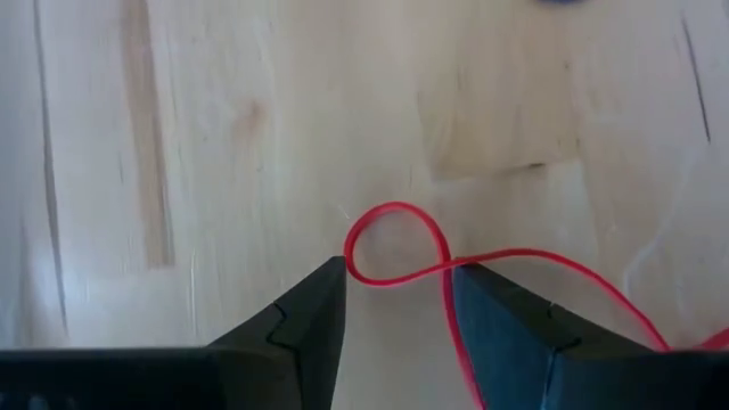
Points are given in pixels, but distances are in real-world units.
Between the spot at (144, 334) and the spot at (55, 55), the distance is 9.5 cm.
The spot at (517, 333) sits 6.9 cm from the camera.
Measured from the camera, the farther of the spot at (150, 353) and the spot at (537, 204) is the spot at (537, 204).
